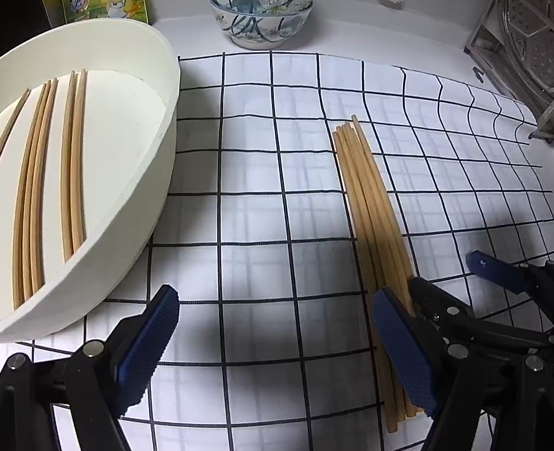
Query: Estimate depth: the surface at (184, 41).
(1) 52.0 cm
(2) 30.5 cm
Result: 2
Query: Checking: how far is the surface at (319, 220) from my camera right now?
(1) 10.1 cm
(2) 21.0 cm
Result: 2
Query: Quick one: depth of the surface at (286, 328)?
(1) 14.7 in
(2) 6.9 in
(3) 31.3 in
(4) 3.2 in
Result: 2
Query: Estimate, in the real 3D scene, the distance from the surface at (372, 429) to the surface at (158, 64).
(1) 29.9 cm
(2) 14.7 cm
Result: 1
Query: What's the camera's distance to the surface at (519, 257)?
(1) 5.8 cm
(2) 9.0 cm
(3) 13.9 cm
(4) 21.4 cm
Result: 4
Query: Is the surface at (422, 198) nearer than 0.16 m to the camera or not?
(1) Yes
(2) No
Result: 2
